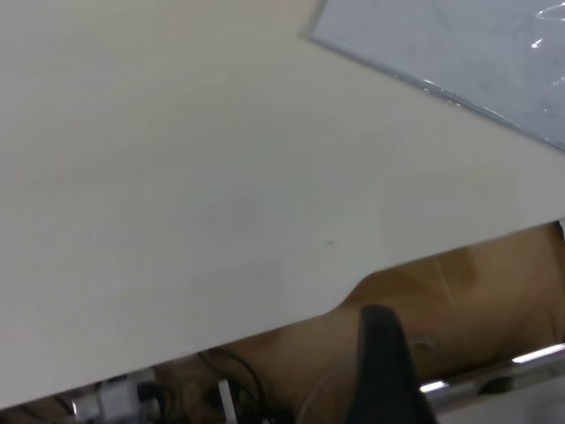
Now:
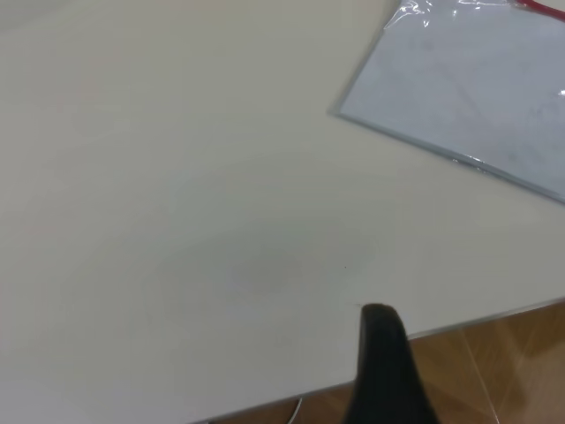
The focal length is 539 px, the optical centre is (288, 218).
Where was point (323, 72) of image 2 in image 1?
out of view
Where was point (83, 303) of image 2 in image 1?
[61, 246]
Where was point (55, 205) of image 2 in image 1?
[18, 143]
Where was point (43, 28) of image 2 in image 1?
out of view
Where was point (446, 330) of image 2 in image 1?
[410, 263]
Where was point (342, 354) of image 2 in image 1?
[315, 288]
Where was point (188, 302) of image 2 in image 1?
[166, 243]
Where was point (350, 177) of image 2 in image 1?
[322, 110]
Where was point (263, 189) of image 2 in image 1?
[234, 124]
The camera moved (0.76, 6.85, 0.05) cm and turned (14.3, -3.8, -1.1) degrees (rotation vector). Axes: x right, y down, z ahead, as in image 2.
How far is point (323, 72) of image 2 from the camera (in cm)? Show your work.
Match in image 1: out of view, so can't triangulate
Depth: about 58.4 cm
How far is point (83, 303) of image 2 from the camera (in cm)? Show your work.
Match in image 1: (61, 246)
Lens distortion: small
Corrected for the turn = (61, 246) rotated by (-14.3, 3.8, 1.1) degrees = (91, 379)
Shift in y = 379 - 303 = 76 px
Pixels from centre = 379 - 218 = 161 px
Depth = (focal length * move down - pixels from centre * move ahead) / shift = (539 * 6.85 - 161 * 0.05) / 76 = (3692.15 - 8.05) / 76 = 3684.1 / 76 = 48.5 cm
